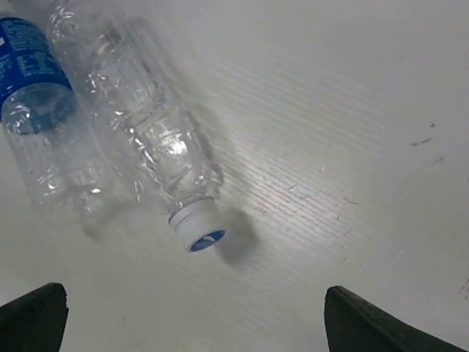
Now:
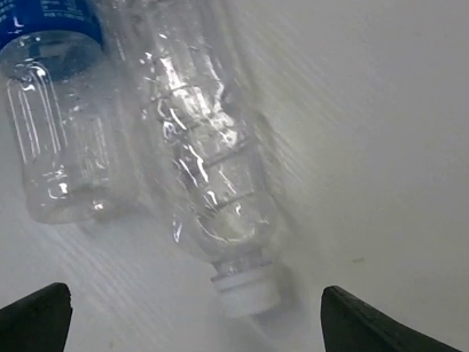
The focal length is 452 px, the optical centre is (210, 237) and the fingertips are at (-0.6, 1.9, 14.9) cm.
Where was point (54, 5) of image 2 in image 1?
[30, 68]
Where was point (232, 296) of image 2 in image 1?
[184, 226]
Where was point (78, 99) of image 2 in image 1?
[62, 131]
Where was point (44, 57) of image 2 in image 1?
[29, 104]
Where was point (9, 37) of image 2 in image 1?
[4, 97]
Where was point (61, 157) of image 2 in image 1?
[50, 167]
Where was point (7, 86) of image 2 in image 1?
[7, 130]
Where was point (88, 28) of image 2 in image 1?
[58, 78]
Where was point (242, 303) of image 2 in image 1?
[193, 229]
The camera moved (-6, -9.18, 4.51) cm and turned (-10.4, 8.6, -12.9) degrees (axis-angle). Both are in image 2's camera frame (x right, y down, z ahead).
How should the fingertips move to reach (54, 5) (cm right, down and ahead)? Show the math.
Same point in image 1: (30, 68)
Lens distortion: small
Without the rotation = (30, 68) rotated by (10.4, -8.6, 12.9) degrees = (-16, -103)
Disparity in y = -103 - 5 = -108 px
Pixels from centre = -103 - 237 = -340 px
Depth = (focal length * move down - pixels from centre * move ahead) / disparity = (452 * (-9.18) - (-340) * 4.51) / (-108) = (-4149.36 - (-1533.4)) / (-108) = -2615.96 / (-108) = 24.2 cm
Right of the camera: about -8.5 cm
Down from the camera: about -12.6 cm
Offset = (right, down, depth) - fingertips = (-8.5, -12.6, 24.2) - (-0.6, 1.9, 14.9) = (-7.9, -14.5, 9.3) cm
Is that point where the fingertips would close? no
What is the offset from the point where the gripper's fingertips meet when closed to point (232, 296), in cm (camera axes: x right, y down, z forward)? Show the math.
Same point in image 1: (184, 226)
Lens distortion: small
Without the rotation = (184, 226) rotated by (10.4, -8.6, 12.9) degrees = (127, 128)
Disparity in y = 128 - 296 = -168 px
Pixels from centre = 128 - 237 = -109 px
Depth = (focal length * move down - pixels from centre * move ahead) / disparity = (452 * (-9.18) - (-109) * 4.51) / (-168) = (-4149.36 - (-491.59)) / (-168) = -3657.77 / (-168) = 21.8 cm
Right of the camera = (x - centre x) * depth / focal length = (232 - 210) * 21.8 / 452 = 1.1 cm
Down from the camera = (y - centre y) * depth / focal length = (296 - 237) * 21.8 / 452 = 2.8 cm
Offset = (right, down, depth) - fingertips = (1.1, 2.8, 21.8) - (-0.6, 1.9, 14.9) = (1.7, 0.9, 6.9) cm
Is that point where the fingertips would close? no
